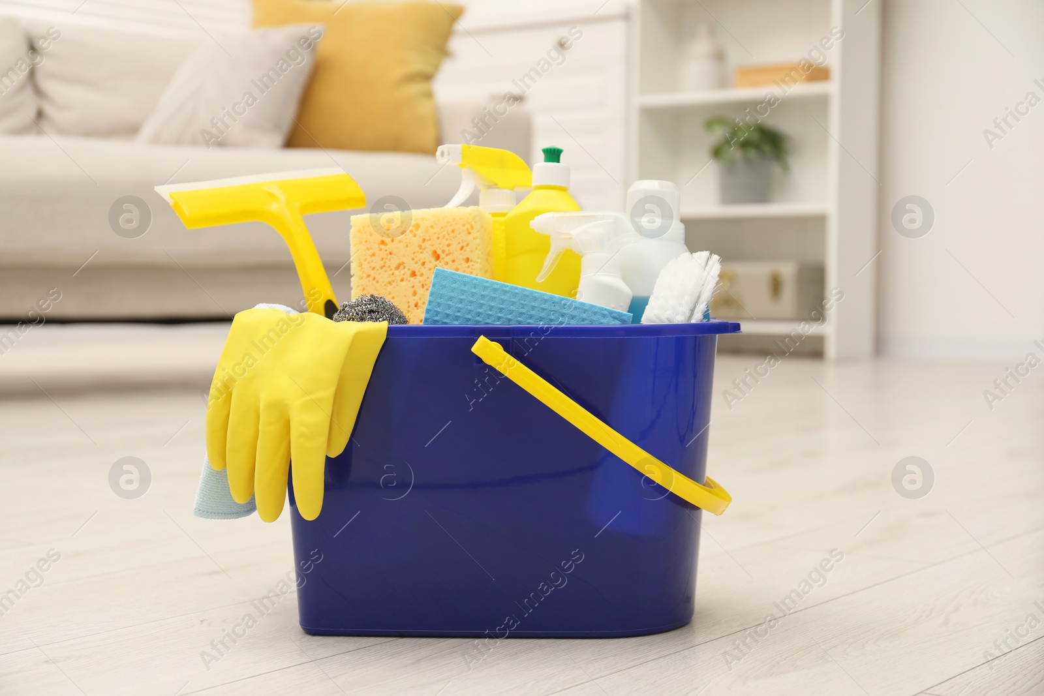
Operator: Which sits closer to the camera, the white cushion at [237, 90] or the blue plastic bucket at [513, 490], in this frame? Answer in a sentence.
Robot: In the comparison between the white cushion at [237, 90] and the blue plastic bucket at [513, 490], the closer to the camera is the blue plastic bucket.
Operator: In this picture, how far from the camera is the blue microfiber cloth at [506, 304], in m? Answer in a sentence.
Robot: The blue microfiber cloth at [506, 304] lies at roughly 1.227 m from the camera.
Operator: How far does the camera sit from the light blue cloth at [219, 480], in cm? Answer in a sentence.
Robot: The camera sees the light blue cloth at [219, 480] at a depth of 128.9 cm.
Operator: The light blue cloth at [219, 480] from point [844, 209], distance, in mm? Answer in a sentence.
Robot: The light blue cloth at [219, 480] and point [844, 209] sit about 3232 mm from each other.
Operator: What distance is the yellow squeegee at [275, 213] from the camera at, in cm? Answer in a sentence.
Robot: In camera coordinates, the yellow squeegee at [275, 213] has a depth of 136.0 cm.
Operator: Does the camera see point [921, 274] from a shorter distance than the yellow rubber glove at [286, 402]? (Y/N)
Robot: N
